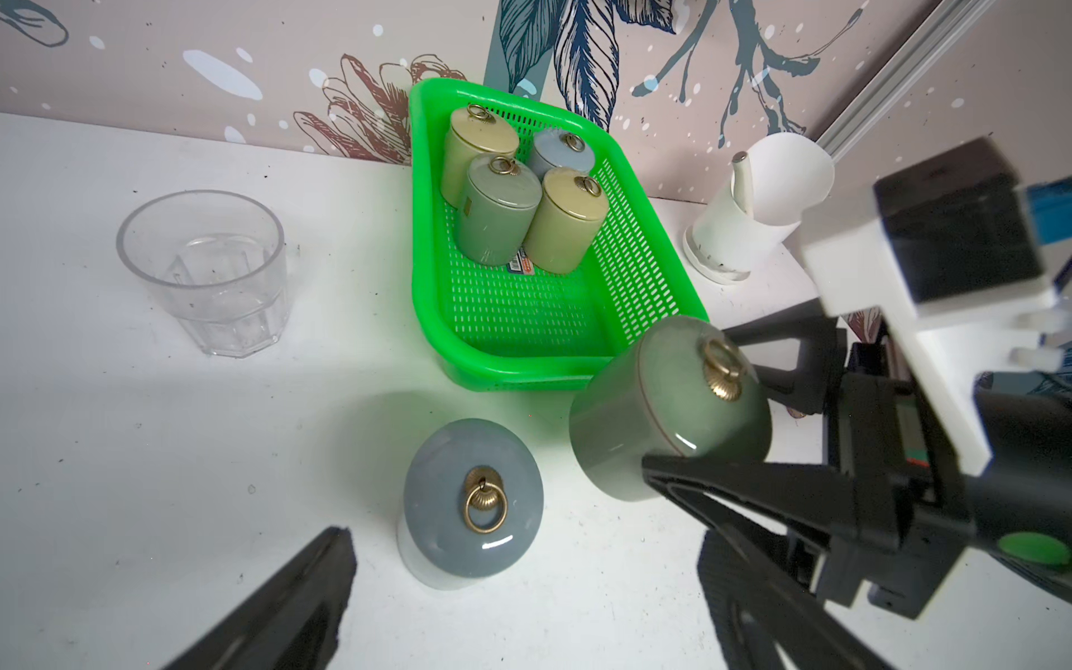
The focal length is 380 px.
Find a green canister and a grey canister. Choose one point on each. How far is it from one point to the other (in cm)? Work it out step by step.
Green canister: at (668, 406), depth ≈ 17.2 cm
Grey canister: at (472, 498), depth ≈ 19.6 cm
Difference in the image plane ≈ 10.5 cm
Depth difference = 19.6 − 17.2 = 2.4 cm
Total distance = √(difference in the image plane² + depth difference²) = √(10.5² + 2.4²) = 10.8 cm
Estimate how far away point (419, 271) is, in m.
0.267
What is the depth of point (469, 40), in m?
0.449
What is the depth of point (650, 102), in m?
0.585
